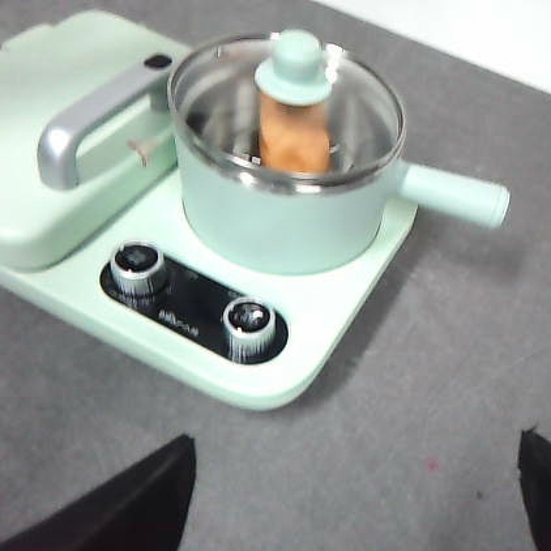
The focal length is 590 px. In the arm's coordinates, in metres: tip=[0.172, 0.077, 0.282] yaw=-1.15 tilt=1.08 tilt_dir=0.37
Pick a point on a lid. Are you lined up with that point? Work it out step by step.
Lid: at (212, 88)
Spot straight below the gripper: below the picture
Offset right in the picture ~ -0.093 m
Offset up in the picture ~ 0.338 m
Picture right, in the arm's axes = (cos(yaw), sin(yaw)) = (cos(-1.15), sin(-1.15)) = (0.408, -0.913)
Picture up, in the arm's axes = (-sin(yaw), cos(yaw)) = (0.913, 0.408)
Move = offset right * picture right + offset up * picture up = -0.093 * (0.408, -0.913) + 0.338 * (0.913, 0.408) = (0.271, 0.223) m
Goal = tip + move = (0.172, 0.077) + (0.271, 0.223) = (0.443, 0.300) m
Distance to move = sqrt(0.271**2 + 0.223**2) = 0.351 m
Lined up (within 0.02 m)? 0.351 >= 0.02, so no
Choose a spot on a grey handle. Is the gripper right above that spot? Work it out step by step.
Grey handle: at (64, 133)
Spot straight below the gripper: below the picture
Offset right in the picture ~ -0.173 m
Offset up in the picture ~ 0.267 m
Picture right, in the arm's axes = (cos(yaw), sin(yaw)) = (cos(-1.15), sin(-1.15)) = (0.408, -0.913)
Picture up, in the arm's axes = (-sin(yaw), cos(yaw)) = (0.913, 0.408)
Move = offset right * picture right + offset up * picture up = -0.173 * (0.408, -0.913) + 0.267 * (0.913, 0.408) = (0.173, 0.267) m
Goal = tip + move = (0.172, 0.077) + (0.173, 0.267) = (0.345, 0.344) m
Distance to move = sqrt(0.173**2 + 0.267**2) = 0.318 m
Lined up (within 0.02 m)? 0.318 >= 0.02, so no
